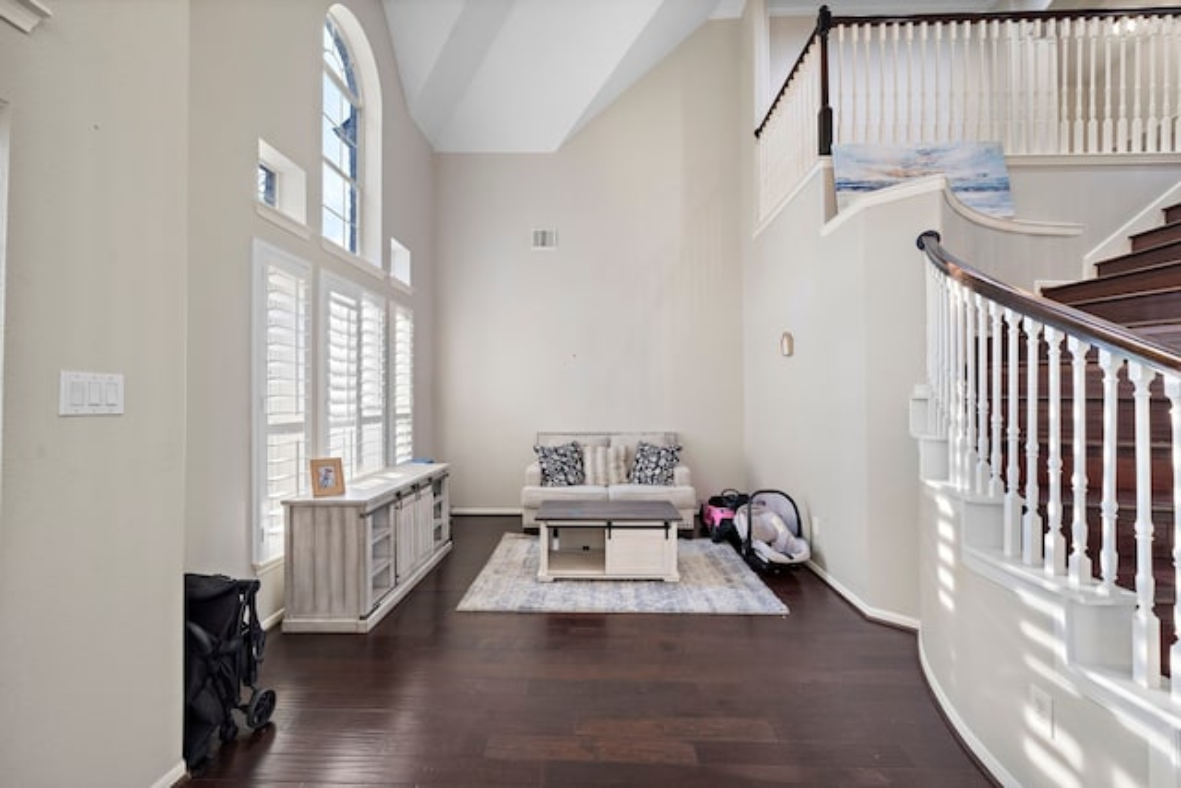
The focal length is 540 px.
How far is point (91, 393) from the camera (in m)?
1.550
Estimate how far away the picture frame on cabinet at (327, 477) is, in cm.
324.4
